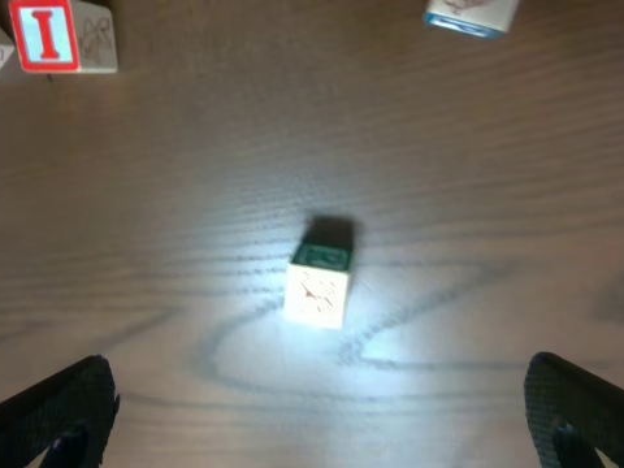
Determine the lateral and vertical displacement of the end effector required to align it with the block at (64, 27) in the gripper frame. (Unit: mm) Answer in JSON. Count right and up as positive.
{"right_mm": -109, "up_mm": 76}
